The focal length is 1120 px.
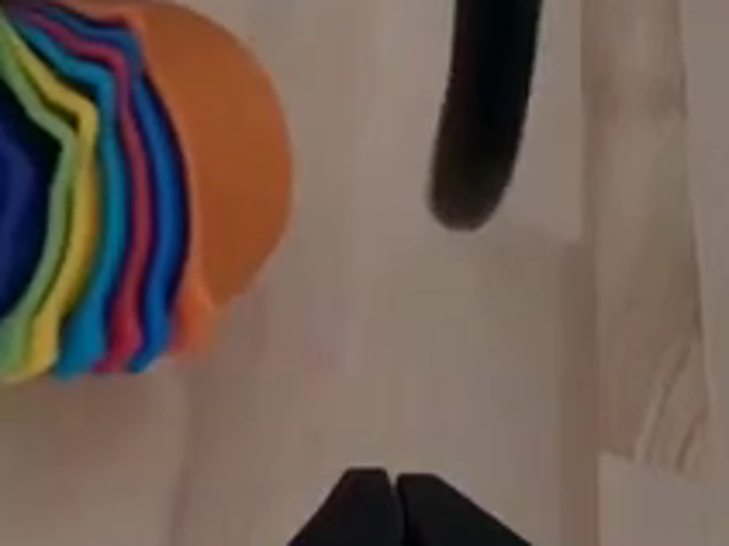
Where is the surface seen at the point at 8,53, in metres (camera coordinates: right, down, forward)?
(-0.070, -0.043, 0.219)

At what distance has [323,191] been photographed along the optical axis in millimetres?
373

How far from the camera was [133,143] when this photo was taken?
0.221 meters

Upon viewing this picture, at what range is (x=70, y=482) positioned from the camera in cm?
29.5

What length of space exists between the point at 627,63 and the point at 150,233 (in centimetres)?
29.2

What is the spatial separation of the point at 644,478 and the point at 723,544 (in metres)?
0.035

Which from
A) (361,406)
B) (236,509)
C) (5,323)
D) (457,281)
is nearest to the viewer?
(5,323)

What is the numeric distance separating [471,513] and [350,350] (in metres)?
0.255

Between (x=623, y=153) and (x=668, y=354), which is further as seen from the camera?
(x=623, y=153)

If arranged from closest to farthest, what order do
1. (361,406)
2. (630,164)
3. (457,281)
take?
1. (361,406)
2. (457,281)
3. (630,164)

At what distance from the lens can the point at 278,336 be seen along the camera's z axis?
13.44 inches

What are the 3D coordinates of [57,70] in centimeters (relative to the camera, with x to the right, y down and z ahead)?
(-6.1, -3.9, 22.0)

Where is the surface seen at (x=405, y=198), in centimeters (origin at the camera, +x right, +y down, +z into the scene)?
(1.4, -2.5, 38.5)

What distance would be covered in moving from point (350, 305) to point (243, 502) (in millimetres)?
76

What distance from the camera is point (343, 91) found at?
1.296 ft

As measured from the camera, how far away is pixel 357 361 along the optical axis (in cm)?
34.9

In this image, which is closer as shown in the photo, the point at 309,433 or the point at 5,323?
the point at 5,323

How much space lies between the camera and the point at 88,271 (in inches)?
8.62

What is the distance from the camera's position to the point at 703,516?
37.8 centimetres

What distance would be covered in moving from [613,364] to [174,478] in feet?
0.537

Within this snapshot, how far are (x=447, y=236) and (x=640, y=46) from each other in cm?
14.6

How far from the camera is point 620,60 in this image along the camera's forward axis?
46.2 cm
